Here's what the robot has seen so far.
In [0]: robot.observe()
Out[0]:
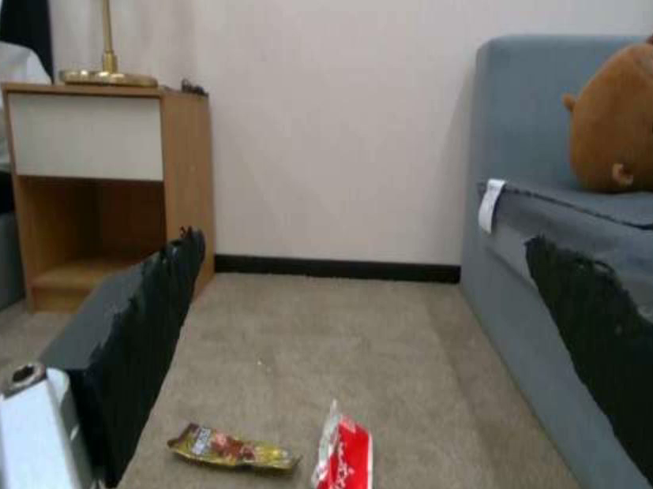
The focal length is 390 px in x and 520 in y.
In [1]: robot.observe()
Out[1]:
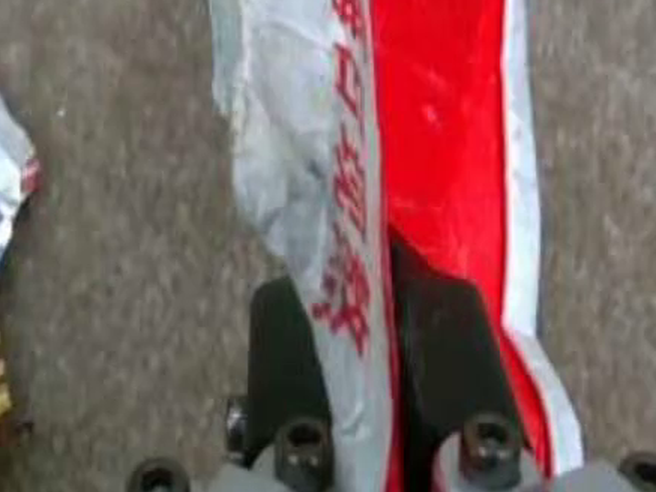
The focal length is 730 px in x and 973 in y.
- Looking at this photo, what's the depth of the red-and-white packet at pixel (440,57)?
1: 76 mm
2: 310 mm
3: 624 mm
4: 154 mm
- 4
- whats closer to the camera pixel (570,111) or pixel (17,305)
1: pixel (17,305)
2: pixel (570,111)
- 1
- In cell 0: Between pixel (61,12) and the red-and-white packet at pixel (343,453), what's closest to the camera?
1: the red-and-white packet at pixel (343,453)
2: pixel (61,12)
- 1
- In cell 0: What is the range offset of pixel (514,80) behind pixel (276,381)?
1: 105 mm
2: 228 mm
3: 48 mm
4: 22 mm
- 2
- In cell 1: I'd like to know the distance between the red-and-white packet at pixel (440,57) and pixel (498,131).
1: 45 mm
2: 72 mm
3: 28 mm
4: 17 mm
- 4
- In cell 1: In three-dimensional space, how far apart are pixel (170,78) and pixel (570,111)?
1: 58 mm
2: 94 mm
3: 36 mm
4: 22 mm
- 2
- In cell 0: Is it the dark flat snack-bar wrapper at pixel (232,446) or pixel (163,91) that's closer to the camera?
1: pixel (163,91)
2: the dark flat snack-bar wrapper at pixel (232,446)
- 2
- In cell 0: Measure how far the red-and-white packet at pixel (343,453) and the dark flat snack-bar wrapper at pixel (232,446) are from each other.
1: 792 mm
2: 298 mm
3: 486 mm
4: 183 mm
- 4
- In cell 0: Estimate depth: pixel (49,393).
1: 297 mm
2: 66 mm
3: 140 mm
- 2
